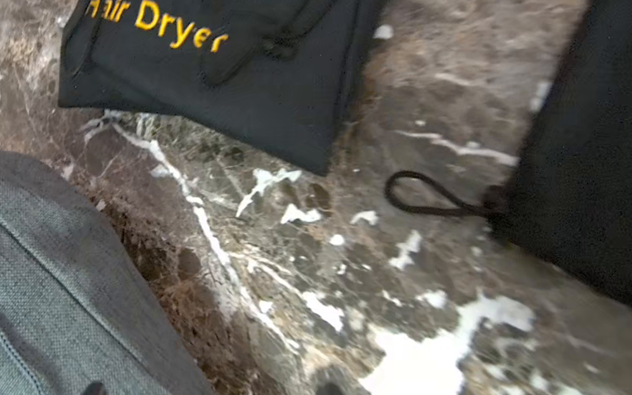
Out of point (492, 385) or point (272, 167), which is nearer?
point (492, 385)

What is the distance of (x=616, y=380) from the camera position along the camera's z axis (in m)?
0.22

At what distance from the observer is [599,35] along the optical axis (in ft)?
0.77

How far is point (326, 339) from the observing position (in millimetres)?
233

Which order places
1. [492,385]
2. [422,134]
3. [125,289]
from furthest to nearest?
[422,134], [492,385], [125,289]

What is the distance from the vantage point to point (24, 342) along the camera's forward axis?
159 mm

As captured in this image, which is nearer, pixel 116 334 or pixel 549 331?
pixel 116 334

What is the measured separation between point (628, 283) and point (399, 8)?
0.16m

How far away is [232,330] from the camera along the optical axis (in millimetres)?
239

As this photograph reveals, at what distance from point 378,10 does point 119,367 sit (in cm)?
20.2

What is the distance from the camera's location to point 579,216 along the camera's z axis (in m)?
0.22

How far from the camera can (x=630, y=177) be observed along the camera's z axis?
8.89 inches

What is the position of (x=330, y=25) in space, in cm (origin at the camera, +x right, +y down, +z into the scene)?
(0.6, -7.9, 21.3)

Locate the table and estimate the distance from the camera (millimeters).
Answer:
(426, 307), 232 millimeters

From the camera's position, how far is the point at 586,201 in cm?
22.2

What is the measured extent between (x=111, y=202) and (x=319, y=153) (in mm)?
156

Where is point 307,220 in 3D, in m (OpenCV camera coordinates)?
(-0.007, 0.012, 0.245)

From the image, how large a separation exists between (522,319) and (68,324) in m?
0.20
